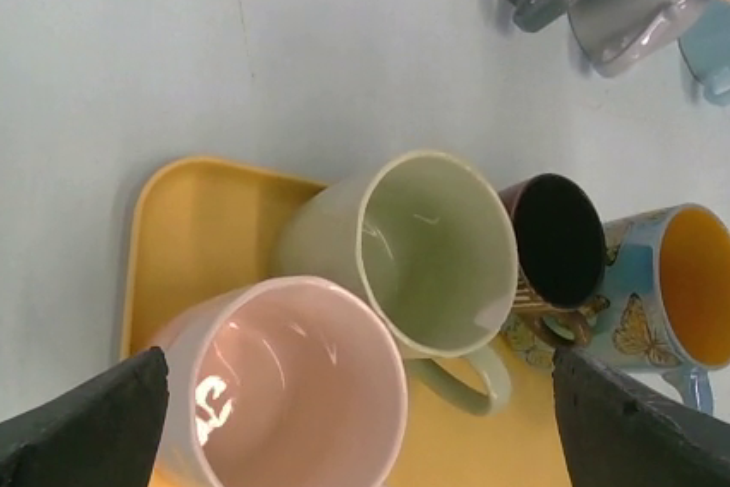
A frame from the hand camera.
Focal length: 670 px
Looking at this image, if the gripper moves 10 cm forward, will the fingertips travel beyond the green mug located at column 415, row 234? Answer: no
What lateral direction should the gripper take to approach the green mug located at column 415, row 234? Answer: right
